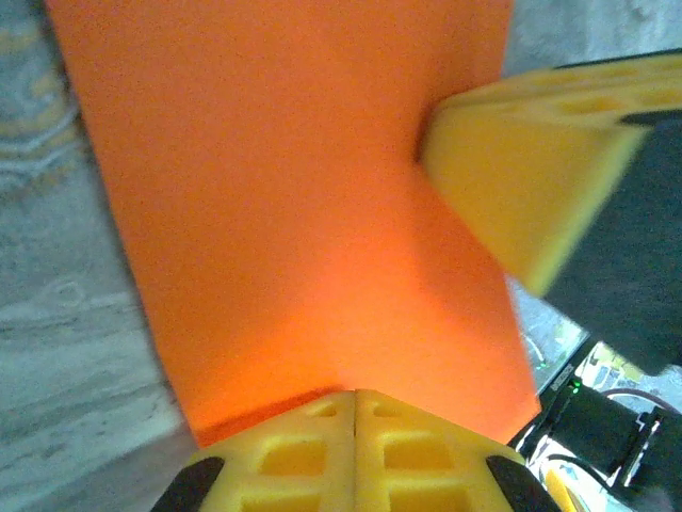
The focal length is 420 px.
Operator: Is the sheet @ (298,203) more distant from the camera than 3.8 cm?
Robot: yes
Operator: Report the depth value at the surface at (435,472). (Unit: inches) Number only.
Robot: 2.3
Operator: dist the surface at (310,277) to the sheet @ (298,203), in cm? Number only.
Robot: 1.6
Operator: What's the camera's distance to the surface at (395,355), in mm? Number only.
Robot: 113
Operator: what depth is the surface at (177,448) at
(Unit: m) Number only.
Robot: 0.079
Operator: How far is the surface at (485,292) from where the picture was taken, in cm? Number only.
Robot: 13.9
